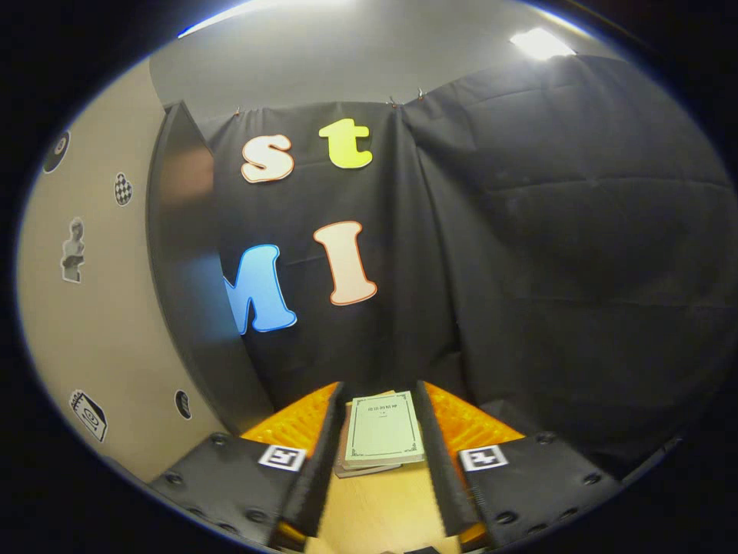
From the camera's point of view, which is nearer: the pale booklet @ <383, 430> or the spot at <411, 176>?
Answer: pale booklet @ <383, 430>
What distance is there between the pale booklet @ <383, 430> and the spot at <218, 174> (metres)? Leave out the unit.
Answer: 1.023
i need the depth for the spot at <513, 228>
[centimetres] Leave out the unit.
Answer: 63.0
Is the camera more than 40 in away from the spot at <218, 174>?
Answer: nope
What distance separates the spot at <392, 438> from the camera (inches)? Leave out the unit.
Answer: 16.5
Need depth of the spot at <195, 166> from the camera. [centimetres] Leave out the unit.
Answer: 36.6
